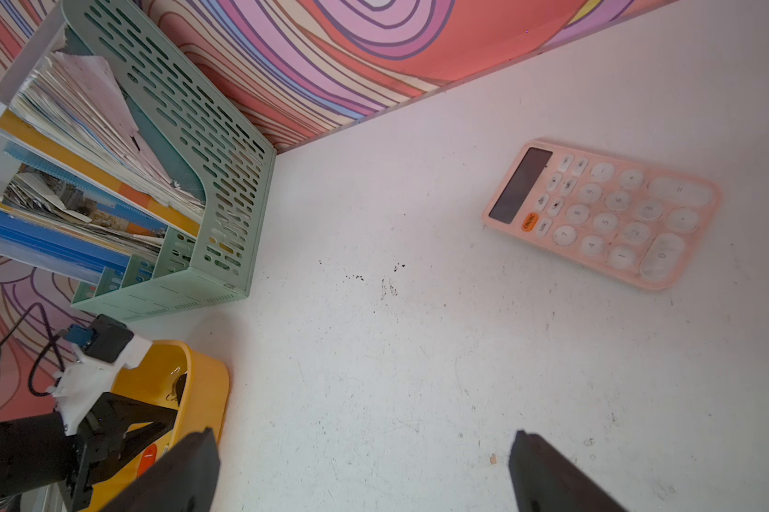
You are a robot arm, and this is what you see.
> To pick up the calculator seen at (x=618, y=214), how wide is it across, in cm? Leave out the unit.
8.9
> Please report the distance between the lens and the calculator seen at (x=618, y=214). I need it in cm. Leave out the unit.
23.8
